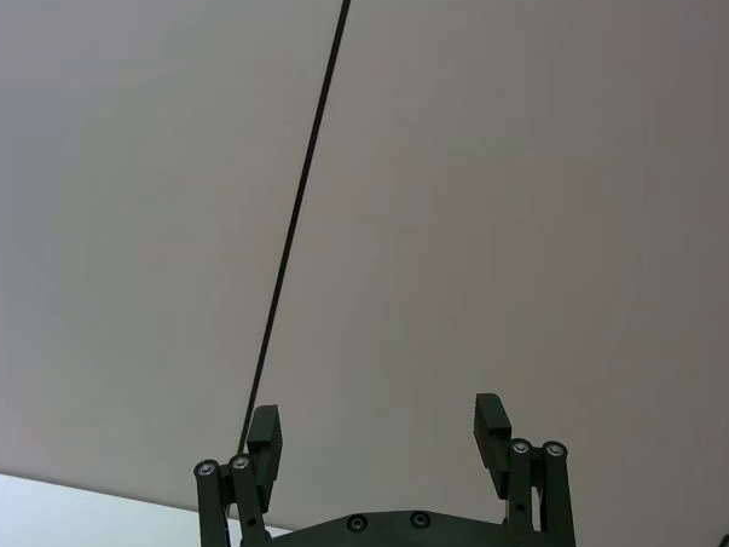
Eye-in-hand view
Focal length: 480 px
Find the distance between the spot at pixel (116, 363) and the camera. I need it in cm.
30.0

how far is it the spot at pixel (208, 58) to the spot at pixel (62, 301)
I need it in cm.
17.0

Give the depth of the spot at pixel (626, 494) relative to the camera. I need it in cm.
30.6

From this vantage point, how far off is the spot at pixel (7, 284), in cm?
28.5

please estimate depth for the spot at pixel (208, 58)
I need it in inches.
9.1

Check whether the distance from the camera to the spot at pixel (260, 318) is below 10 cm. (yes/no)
no

